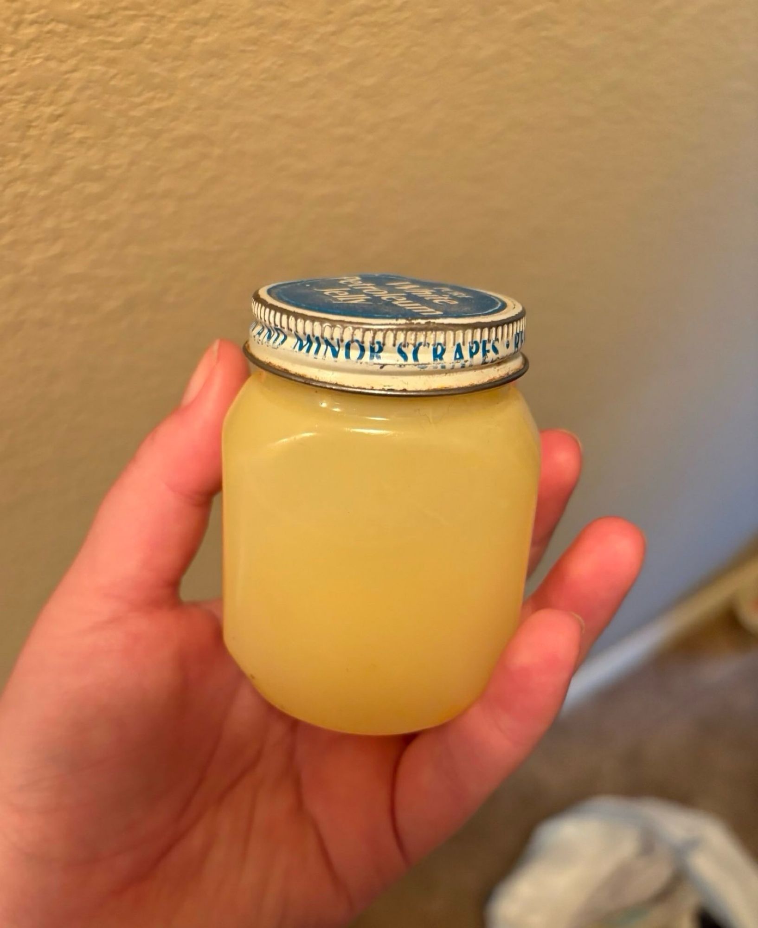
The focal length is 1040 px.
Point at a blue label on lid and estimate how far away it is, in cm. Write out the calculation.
Pixel: (385, 298)
Endpoints: (266, 290), (504, 303)
Span in the image = sqrt((504 - 266)^2 + (303 - 290)^2) = 238 px
True span ≈ 4.4 cm
Depth = focal length * true span / span in the image = 1040 * 4.4 / 238 = 19.2 cm
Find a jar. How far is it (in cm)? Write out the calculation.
Pixel: (378, 500)
Endpoints: (360, 730), (393, 277)
Span in the image = sqrt((393 - 360)^2 + (730 - 277)^2) = 454 px
True span ≈ 8.3 cm
Depth = focal length * true span / span in the image = 1040 * 8.3 / 454 = 19.0 cm
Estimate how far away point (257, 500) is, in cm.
19.5
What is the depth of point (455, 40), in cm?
21.7
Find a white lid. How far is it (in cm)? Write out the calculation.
Pixel: (388, 335)
Endpoints: (251, 326), (521, 343)
Span in the image = sqrt((521 - 251)^2 + (343 - 326)^2) = 271 px
True span ≈ 4.7 cm
Depth = focal length * true span / span in the image = 1040 * 4.7 / 271 = 18.0 cm
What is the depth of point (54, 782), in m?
0.213
